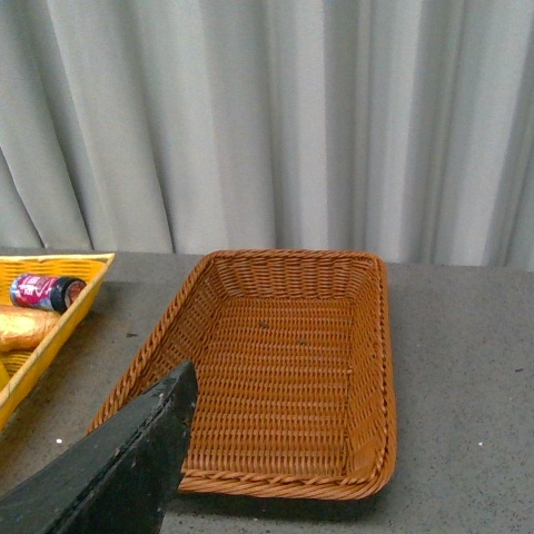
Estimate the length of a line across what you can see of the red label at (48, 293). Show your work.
Actual size: about 8.7 cm
Endpoints: (9, 291), (77, 295)
Size in the image = sqrt((77 - 9)^2 + (295 - 291)^2) = 68 px
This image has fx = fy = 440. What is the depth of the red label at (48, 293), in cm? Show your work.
Distance from the camera = focal length * actual size / size in the image = 440 * 8.7 / 68 = 56.3 cm
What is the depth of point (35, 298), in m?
0.56
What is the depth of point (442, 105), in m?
0.63
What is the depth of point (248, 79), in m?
0.59
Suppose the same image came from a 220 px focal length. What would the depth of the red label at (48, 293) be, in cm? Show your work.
Distance from the camera = focal length * actual size / size in the image = 220 * 8.7 / 68 = 28.1 cm
